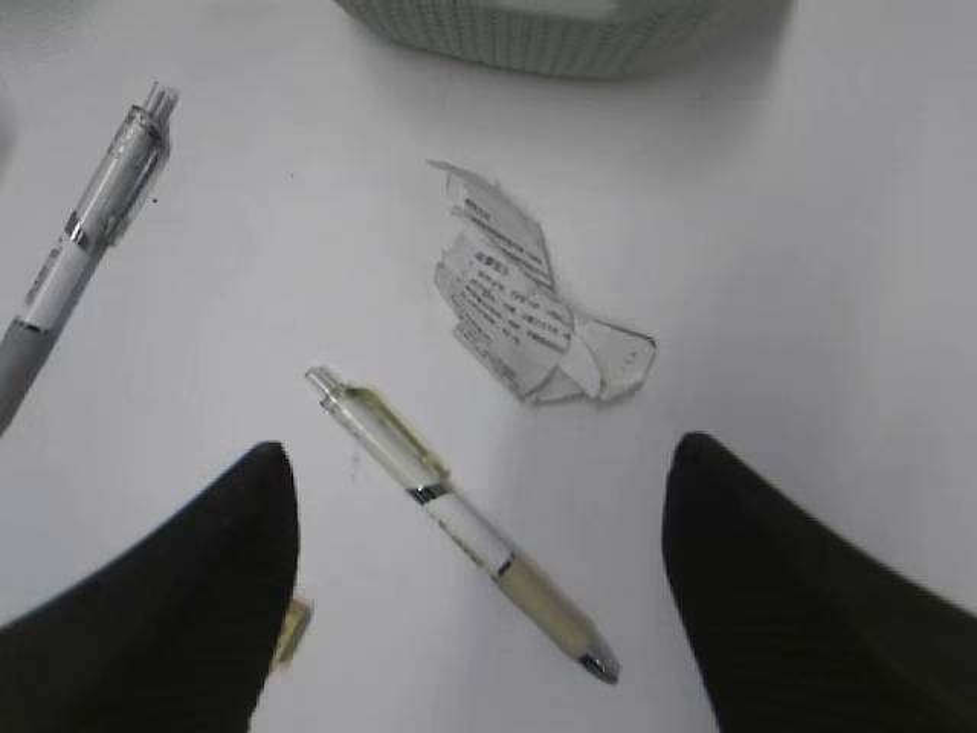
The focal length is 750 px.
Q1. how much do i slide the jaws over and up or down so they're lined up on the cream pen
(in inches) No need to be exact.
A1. Left by 0 inches, then down by 3 inches

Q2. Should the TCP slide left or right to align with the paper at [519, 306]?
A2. Right

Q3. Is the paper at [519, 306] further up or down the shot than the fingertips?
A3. Up

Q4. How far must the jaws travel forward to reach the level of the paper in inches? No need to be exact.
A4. Approximately 4 inches

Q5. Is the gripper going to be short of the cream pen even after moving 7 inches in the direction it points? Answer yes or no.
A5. No

